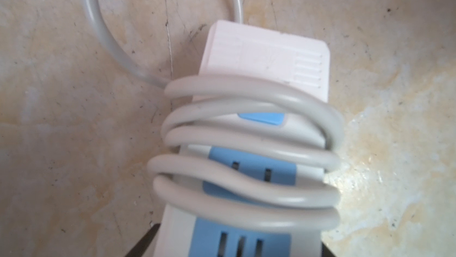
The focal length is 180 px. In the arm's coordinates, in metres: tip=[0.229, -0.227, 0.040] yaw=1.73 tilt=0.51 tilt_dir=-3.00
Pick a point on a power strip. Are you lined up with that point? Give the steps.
Power strip: at (264, 58)
Going straight down, the gripper lands at: (229, 208)
Error right in the picture: about 0.016 m
Error up in the picture: about 0.079 m
Picture right, in the arm's axes = (cos(yaw), sin(yaw)) = (cos(1.73), sin(1.73)) = (-0.159, 0.987)
Picture up, in the arm's axes = (-sin(yaw), cos(yaw)) = (-0.987, -0.159)
Move = error right * picture right + error up * picture up = 0.016 * (-0.159, 0.987) + 0.079 * (-0.987, -0.159) = (-0.081, 0.003) m
New position = tip + move = (0.229, -0.227) + (-0.081, 0.003) = (0.148, -0.224) m
Length of the move = sqrt((-0.081)^2 + 0.003^2) = 0.081 m
Lined up (within 0.02 m)? 0.081 >= 0.02, so no
